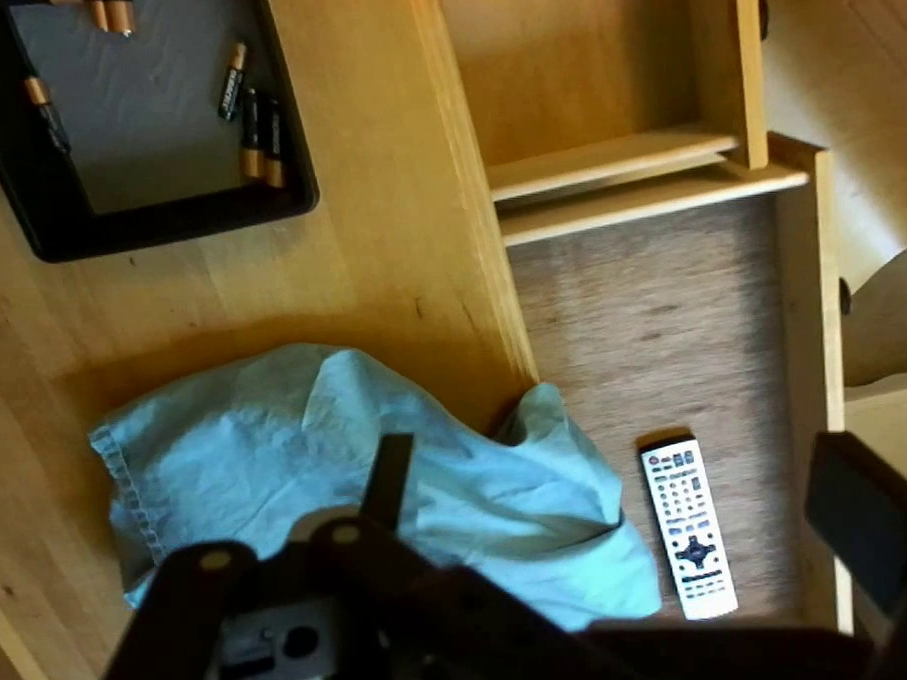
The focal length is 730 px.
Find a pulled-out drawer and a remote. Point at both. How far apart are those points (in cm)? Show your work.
Pulled-out drawer: at (665, 299), depth: about 60.2 cm
Remote: at (688, 524), depth: about 67.4 cm
Gap across the image: about 20.4 cm
Depth gap = 67.4 - 60.2 = 7.2 cm
Distance = sqrt(gap across the image^2 + depth gap^2) = sqrt(20.4^2 + 7.2^2) = 21.6 cm
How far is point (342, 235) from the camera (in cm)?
46.3
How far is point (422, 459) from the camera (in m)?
0.461
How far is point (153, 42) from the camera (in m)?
0.413
